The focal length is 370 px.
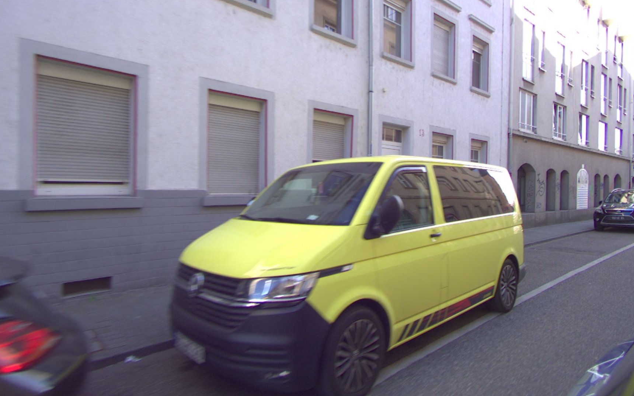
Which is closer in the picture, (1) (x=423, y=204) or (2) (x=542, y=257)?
(1) (x=423, y=204)

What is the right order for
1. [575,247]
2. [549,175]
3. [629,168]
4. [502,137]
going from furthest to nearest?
[629,168], [549,175], [502,137], [575,247]

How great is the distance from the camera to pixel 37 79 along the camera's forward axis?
170 inches

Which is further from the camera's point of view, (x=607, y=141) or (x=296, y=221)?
(x=607, y=141)

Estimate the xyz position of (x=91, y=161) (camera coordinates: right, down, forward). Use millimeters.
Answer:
(-2997, -472, 4754)

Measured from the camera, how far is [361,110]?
314 inches

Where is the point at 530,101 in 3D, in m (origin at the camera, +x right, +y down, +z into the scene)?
(8.55, -3.75, 14.89)

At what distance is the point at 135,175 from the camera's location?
16.3 feet

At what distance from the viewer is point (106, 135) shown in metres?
4.83

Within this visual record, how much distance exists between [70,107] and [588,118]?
22.4 meters

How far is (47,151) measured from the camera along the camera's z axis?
4.40 metres

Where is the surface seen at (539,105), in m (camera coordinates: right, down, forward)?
(8.90, -3.57, 14.90)

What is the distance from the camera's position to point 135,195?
497 centimetres

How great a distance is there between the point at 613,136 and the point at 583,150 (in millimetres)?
5282

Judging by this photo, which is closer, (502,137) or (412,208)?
(412,208)

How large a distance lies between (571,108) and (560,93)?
144 cm

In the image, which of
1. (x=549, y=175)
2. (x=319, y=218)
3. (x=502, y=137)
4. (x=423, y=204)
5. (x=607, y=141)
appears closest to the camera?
(x=319, y=218)

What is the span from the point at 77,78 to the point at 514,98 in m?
13.6

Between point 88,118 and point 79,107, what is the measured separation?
6.2 inches

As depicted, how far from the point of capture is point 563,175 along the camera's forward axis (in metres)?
16.7

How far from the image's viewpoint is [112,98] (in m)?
4.86

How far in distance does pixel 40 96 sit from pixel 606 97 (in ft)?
85.2

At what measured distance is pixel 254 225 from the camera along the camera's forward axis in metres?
3.17
